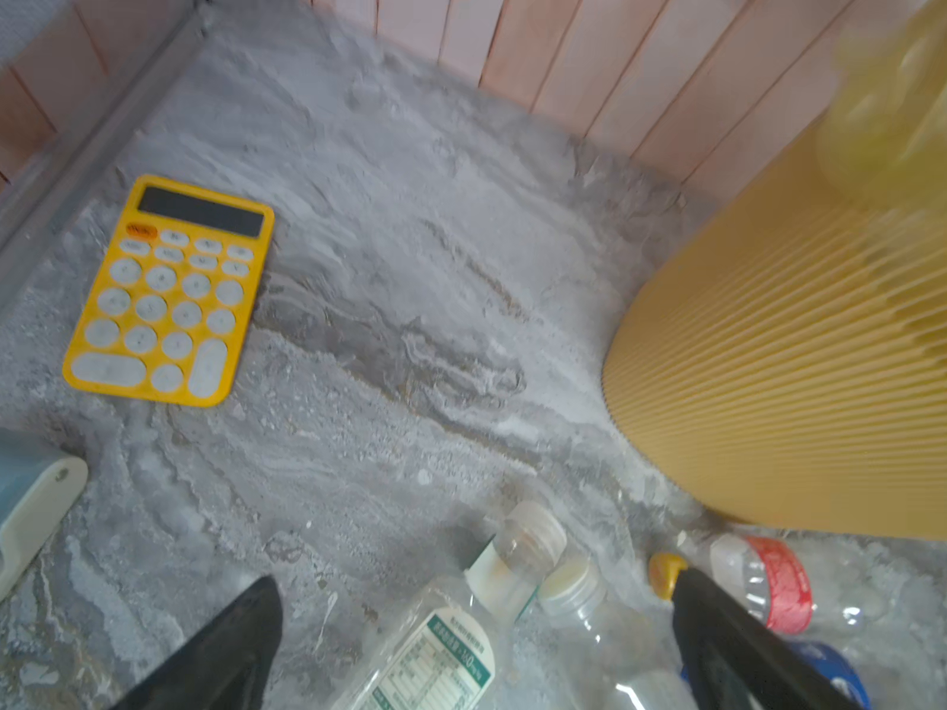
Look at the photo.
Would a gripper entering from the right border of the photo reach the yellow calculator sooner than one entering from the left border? No
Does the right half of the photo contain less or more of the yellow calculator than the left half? Less
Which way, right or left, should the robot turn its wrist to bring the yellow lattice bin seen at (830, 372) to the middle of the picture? Right
